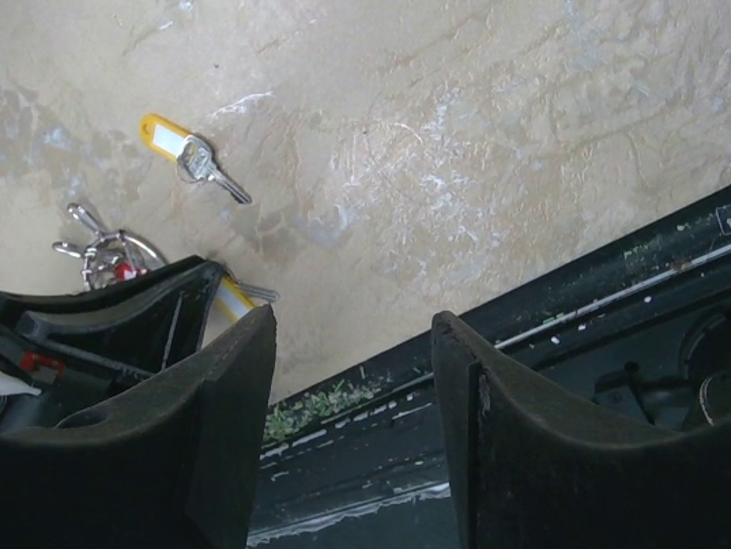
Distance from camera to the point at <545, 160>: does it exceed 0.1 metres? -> yep
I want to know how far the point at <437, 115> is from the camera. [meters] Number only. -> 0.258
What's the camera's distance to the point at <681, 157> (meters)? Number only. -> 0.225
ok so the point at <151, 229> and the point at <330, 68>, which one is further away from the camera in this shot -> point at <151, 229>
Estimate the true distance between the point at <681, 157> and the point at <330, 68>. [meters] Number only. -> 0.167
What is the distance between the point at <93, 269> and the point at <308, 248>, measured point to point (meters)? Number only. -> 0.192
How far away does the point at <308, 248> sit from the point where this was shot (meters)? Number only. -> 0.317
